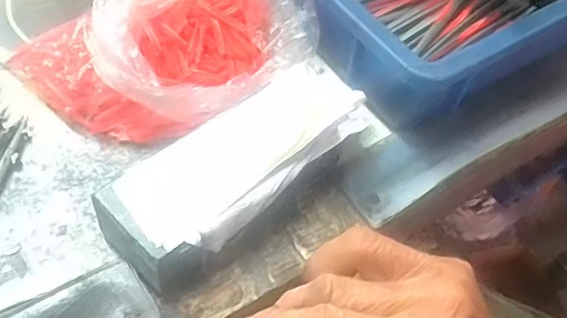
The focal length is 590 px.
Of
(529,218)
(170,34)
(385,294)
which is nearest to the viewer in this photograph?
(385,294)

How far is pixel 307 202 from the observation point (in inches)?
15.34

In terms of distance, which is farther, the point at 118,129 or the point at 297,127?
the point at 118,129

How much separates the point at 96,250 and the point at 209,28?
7.58 inches

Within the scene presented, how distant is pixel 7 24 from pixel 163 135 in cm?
17.5

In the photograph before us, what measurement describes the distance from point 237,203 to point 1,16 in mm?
280

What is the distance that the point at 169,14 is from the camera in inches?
17.74

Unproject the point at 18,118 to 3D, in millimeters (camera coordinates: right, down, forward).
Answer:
(-181, -28, 406)

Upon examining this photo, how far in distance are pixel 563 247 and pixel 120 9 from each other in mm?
1116

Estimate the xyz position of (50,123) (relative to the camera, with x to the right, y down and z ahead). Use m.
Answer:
(-0.161, -0.024, 0.409)

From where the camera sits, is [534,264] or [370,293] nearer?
[370,293]

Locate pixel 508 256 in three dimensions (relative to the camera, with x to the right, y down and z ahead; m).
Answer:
(0.398, 0.173, 1.049)

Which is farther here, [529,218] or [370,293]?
[529,218]

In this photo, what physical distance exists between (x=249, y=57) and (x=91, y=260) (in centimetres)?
18.6

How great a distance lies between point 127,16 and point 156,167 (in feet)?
0.330

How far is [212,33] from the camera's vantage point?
45.1 centimetres

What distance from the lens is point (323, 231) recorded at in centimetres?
37.7

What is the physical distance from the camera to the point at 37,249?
34.9cm

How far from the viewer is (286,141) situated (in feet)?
1.146

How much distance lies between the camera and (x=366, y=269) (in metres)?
0.232

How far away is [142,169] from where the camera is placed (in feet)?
1.115

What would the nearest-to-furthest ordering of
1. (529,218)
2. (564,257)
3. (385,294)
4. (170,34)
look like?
(385,294), (170,34), (564,257), (529,218)

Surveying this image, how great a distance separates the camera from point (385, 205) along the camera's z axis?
0.389m
